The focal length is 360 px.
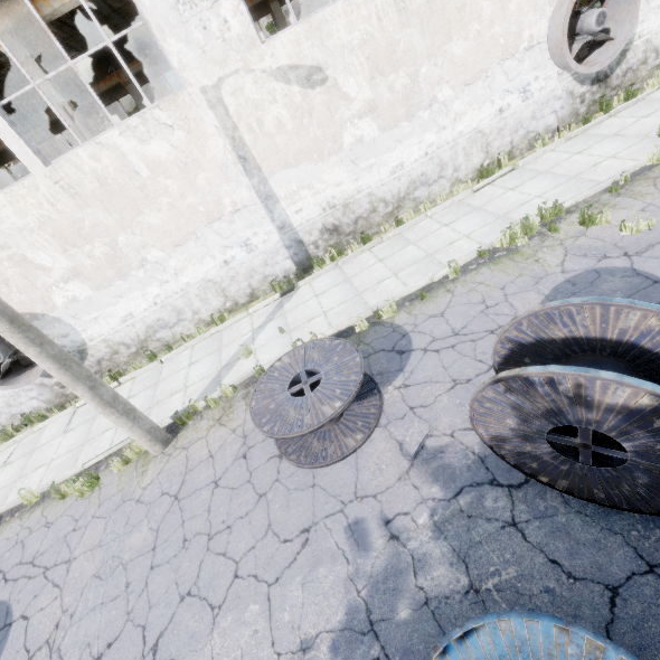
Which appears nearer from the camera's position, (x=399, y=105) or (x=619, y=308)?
(x=619, y=308)

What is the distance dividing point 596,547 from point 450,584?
1497 mm

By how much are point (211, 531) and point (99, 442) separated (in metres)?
5.23

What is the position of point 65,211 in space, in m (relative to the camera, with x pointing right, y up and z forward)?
(-6.51, 2.90, 9.05)

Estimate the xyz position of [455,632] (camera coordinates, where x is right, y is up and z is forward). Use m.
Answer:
(0.99, -2.39, 2.75)

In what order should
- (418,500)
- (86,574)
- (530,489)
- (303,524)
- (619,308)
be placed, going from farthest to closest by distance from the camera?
(86,574)
(303,524)
(418,500)
(530,489)
(619,308)

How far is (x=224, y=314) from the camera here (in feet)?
36.6

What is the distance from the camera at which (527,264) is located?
705 centimetres

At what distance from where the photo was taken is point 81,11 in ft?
49.0

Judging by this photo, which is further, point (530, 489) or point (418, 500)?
point (418, 500)

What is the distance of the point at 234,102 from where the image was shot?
8717mm

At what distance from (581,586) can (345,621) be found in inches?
95.5

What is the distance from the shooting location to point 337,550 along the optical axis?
14.8ft

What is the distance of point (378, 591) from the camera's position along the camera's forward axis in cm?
398

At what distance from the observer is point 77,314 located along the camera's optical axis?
33.9ft

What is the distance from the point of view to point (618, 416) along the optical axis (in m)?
2.74

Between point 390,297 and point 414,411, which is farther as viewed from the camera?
point 390,297

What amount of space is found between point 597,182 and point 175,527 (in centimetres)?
1116

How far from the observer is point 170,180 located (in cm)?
922

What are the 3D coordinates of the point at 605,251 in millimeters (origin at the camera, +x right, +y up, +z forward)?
(4952, 1408, 6320)

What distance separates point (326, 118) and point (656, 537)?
10.1 metres

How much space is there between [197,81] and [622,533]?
10.9m

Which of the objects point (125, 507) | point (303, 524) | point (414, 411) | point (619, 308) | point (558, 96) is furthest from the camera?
point (558, 96)
